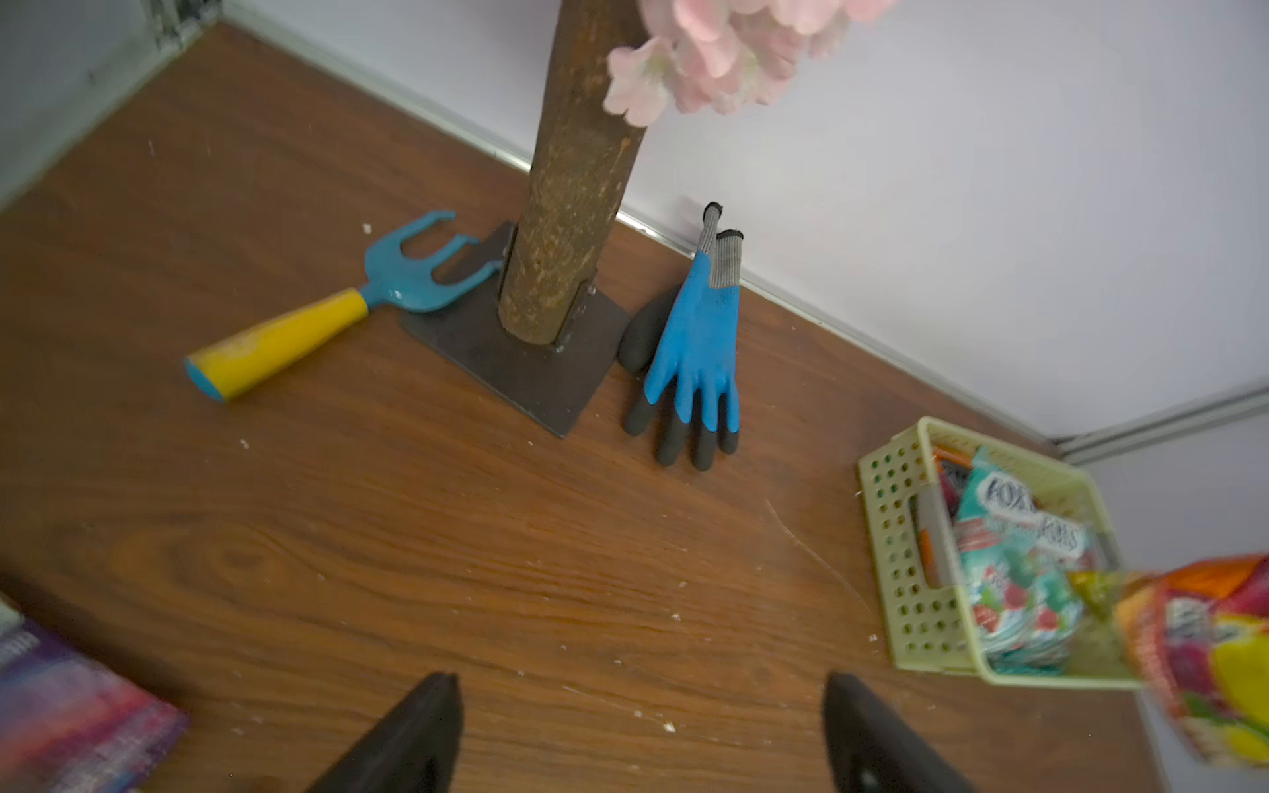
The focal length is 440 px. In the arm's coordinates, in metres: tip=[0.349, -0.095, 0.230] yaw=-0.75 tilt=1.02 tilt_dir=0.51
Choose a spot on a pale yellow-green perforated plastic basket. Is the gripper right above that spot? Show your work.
Pale yellow-green perforated plastic basket: at (927, 615)
Spot straight below the gripper: (478, 682)
Gap right in the picture ≈ 0.349 m
Gap up in the picture ≈ 0.045 m
Picture right, in the arm's axes = (cos(yaw), sin(yaw)) = (cos(-0.75), sin(-0.75)) = (0.732, -0.682)
Picture up, in the arm's axes = (-sin(yaw), cos(yaw)) = (0.682, 0.732)
Move = gap right * picture right + gap up * picture up = 0.349 * (0.732, -0.682) + 0.045 * (0.682, 0.732) = (0.286, -0.205) m
Target = tip + move = (0.349, -0.095) + (0.286, -0.205) = (0.635, -0.300) m
Distance to move = sqrt(0.286^2 + (-0.205)^2) = 0.352 m
Lined up (within 0.02 m)? 0.352 >= 0.02, so no
